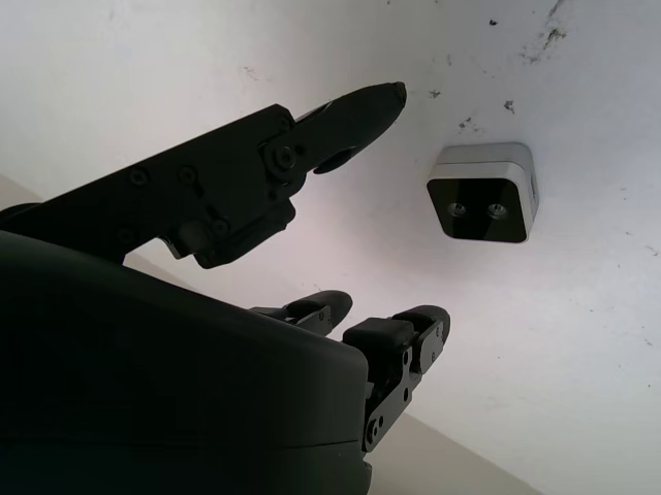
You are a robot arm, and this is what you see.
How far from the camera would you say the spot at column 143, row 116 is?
0.306 metres
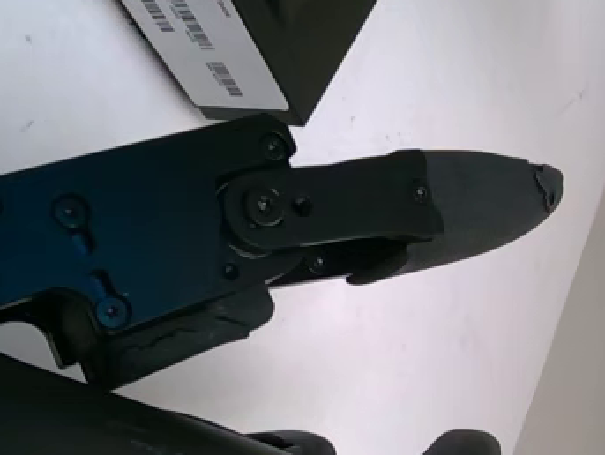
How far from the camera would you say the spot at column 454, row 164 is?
0.108 metres
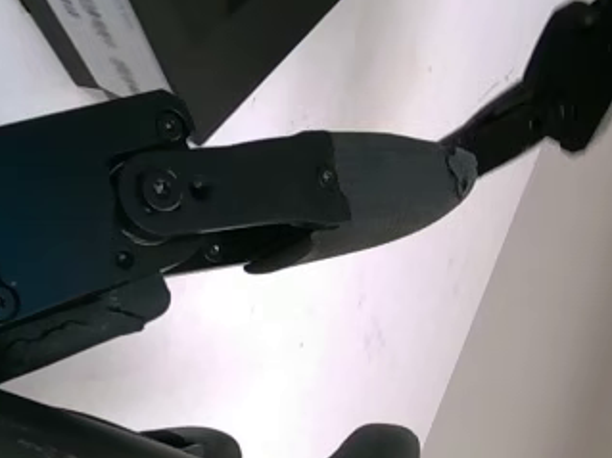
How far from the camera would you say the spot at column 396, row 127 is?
0.455 metres
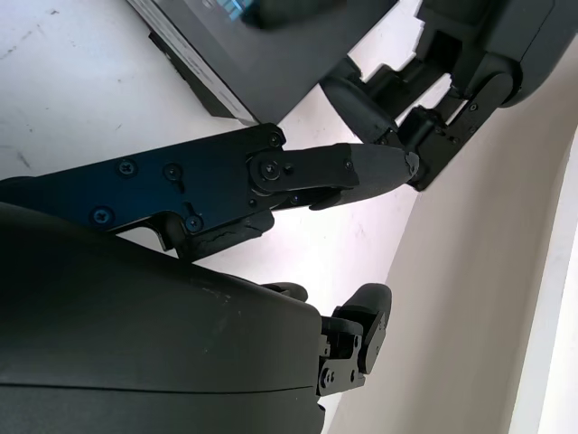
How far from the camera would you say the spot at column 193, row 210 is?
0.080 metres
